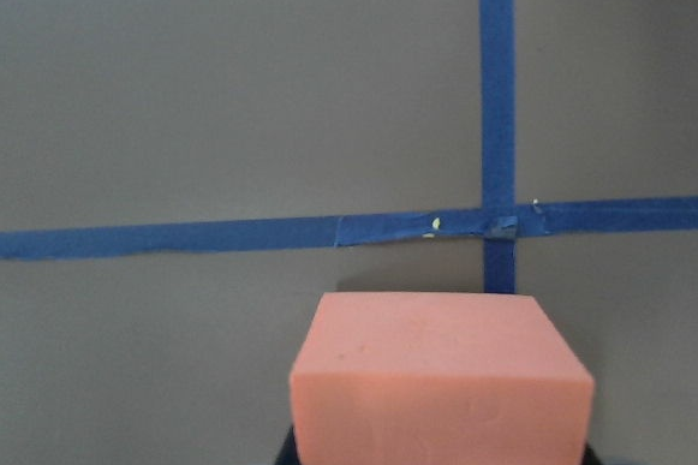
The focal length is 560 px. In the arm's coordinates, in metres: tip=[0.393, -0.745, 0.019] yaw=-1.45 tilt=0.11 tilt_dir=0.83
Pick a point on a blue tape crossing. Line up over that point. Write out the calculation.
Blue tape crossing: at (496, 226)
Spot straight below the gripper: (426, 428)
Error right in the picture ≈ 0.023 m
Error up in the picture ≈ 0.057 m
Picture right, in the arm's axes = (cos(yaw), sin(yaw)) = (cos(-1.45), sin(-1.45)) = (0.121, -0.993)
Picture up, in the arm's axes = (-sin(yaw), cos(yaw)) = (0.993, 0.121)
Move = error right × picture right + error up × picture up = 0.023 × (0.121, -0.993) + 0.057 × (0.993, 0.121) = (0.059, -0.016) m
Target = tip + move = (0.393, -0.745) + (0.059, -0.016) = (0.452, -0.761) m
Distance to move = √(0.059² + (-0.016)²) = 0.061 m
Lined up before the move (within 0.02 m)? 0.061 ≥ 0.02, so no
